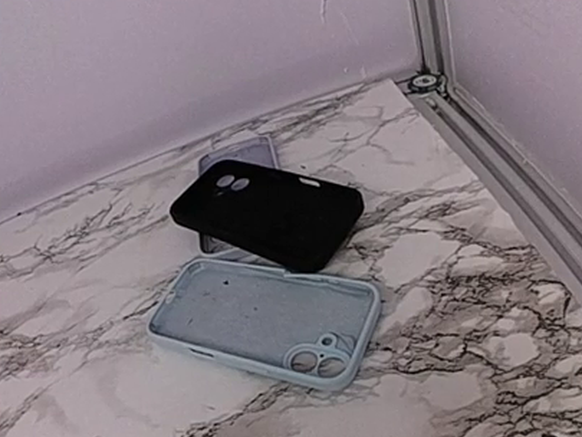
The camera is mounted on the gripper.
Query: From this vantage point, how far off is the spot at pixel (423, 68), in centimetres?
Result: 55.1 centimetres
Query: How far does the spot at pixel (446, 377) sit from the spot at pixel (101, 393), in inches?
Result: 8.9 inches
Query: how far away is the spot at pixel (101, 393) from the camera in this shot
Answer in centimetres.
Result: 30.9 centimetres
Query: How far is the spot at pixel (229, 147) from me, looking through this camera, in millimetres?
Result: 487 millimetres
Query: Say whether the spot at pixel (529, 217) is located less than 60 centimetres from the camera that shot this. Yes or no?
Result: yes
